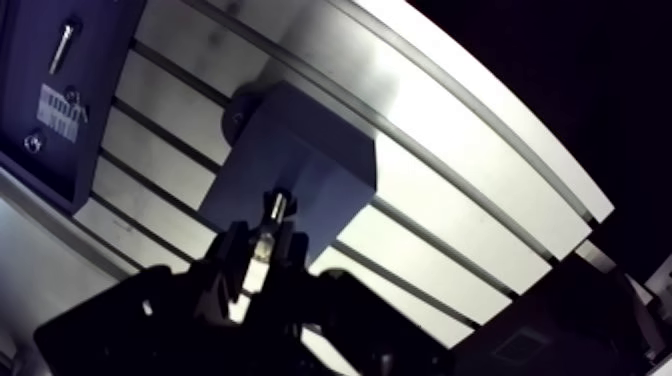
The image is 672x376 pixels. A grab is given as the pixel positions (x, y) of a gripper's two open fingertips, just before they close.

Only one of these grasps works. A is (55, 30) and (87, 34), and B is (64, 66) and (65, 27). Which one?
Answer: A

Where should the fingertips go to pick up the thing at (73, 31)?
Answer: [[54, 36], [76, 58]]

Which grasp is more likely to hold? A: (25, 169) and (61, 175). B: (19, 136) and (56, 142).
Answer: B

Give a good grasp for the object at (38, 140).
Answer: [[25, 135], [49, 144]]

